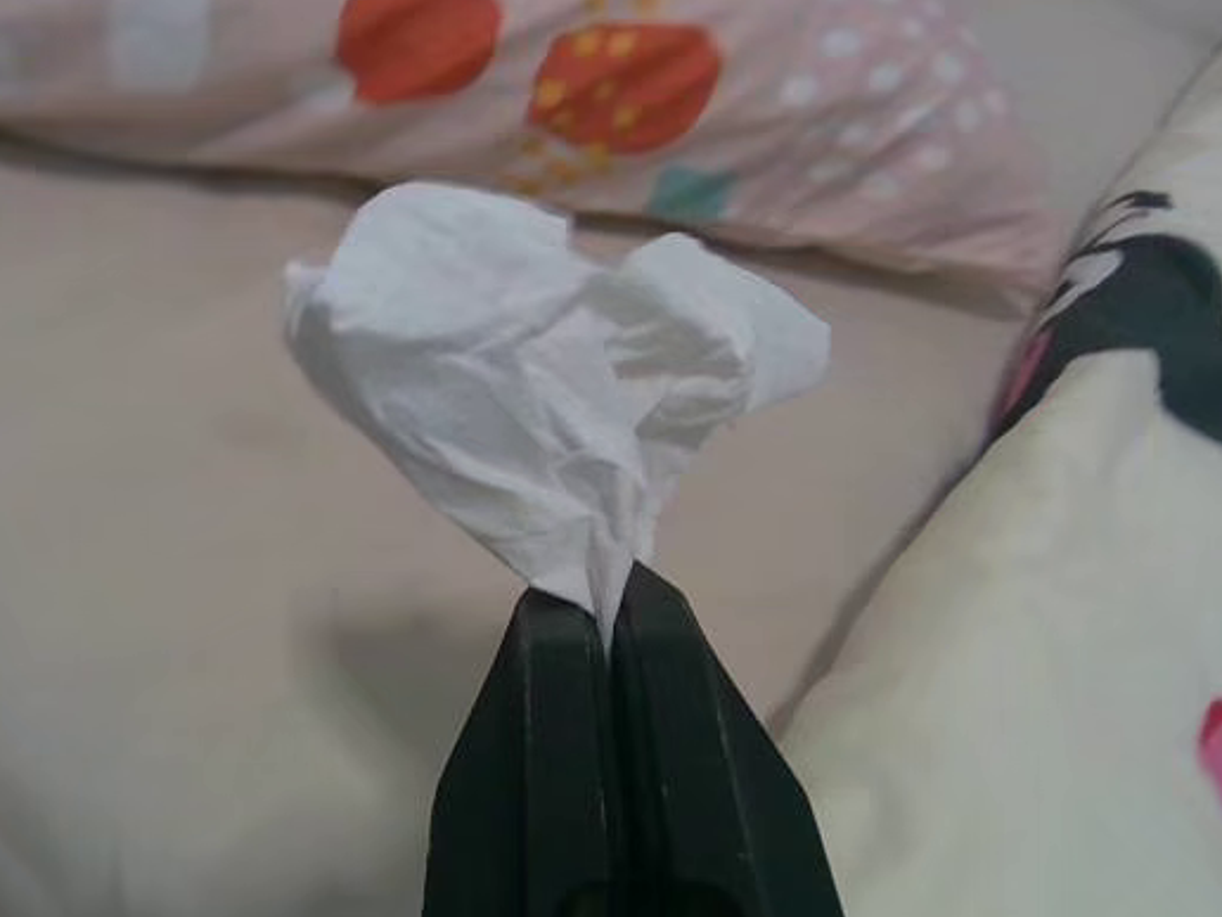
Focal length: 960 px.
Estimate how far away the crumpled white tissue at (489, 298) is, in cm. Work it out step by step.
Real size: about 4.6 cm
Edge pixels: (370, 199), (688, 464)
Size in pixels = sqrt((688 - 370)^2 + (464 - 199)^2) = 414 px
Distance = focal length * real size / size in pixels = 960 * 4.6 / 414 = 10.7 cm
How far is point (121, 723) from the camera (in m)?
0.251
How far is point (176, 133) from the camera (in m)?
0.366
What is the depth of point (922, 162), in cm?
39.3
